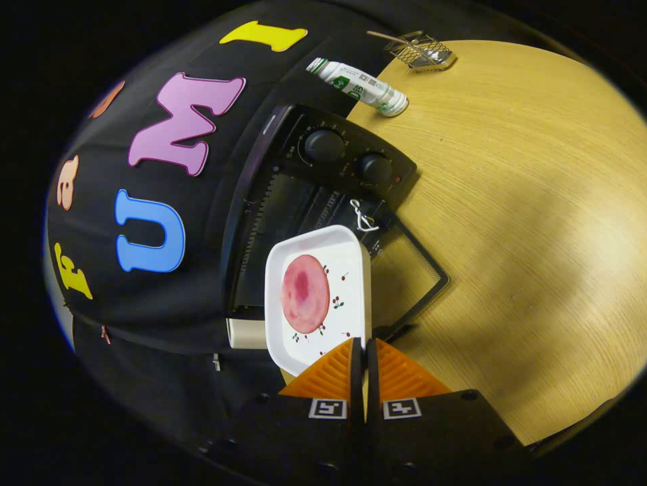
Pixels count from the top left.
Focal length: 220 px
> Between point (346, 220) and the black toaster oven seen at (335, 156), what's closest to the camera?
the black toaster oven seen at (335, 156)
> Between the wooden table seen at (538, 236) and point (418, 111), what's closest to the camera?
the wooden table seen at (538, 236)
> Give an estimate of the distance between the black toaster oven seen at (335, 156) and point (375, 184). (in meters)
~0.06m
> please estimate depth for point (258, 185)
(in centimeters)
~21cm
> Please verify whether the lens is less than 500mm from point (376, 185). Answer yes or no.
yes
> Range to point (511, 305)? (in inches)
~6in
